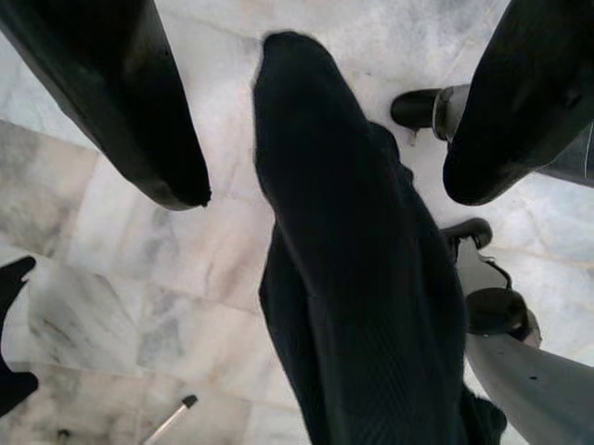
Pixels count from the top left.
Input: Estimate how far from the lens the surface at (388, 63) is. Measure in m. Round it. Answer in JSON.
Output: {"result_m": 0.66}
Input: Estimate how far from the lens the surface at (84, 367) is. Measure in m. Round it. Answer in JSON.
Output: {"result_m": 0.99}
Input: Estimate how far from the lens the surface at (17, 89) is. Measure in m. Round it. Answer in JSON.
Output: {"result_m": 0.78}
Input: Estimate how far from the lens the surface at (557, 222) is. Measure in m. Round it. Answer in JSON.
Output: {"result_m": 0.71}
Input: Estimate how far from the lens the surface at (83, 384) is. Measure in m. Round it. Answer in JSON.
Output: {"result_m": 1.01}
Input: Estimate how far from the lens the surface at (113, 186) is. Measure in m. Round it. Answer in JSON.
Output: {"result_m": 0.82}
